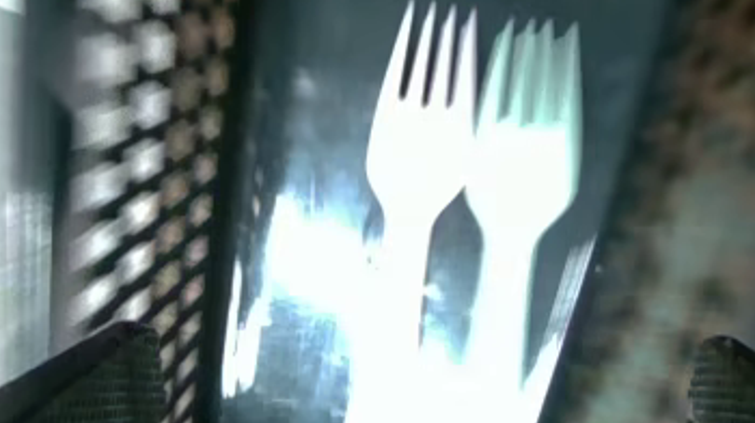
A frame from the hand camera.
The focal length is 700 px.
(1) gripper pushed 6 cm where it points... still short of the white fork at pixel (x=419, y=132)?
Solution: yes
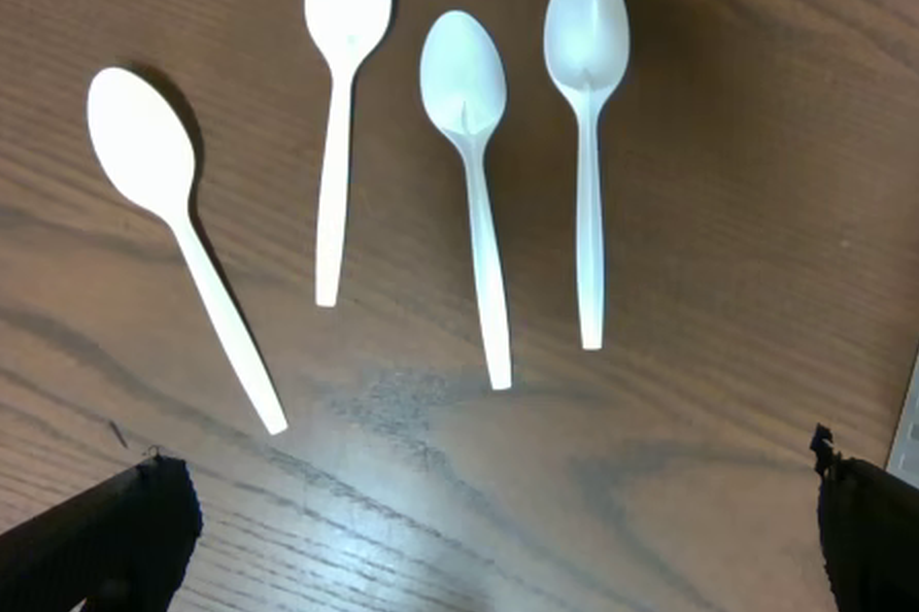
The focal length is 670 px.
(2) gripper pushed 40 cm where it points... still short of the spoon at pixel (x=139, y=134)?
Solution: no
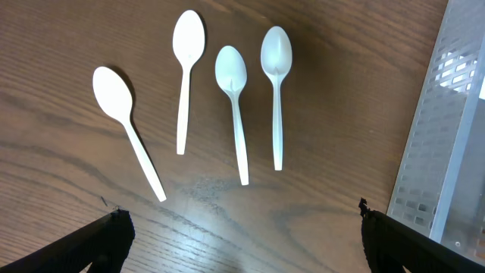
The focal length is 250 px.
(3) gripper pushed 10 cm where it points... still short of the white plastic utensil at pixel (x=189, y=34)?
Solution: yes
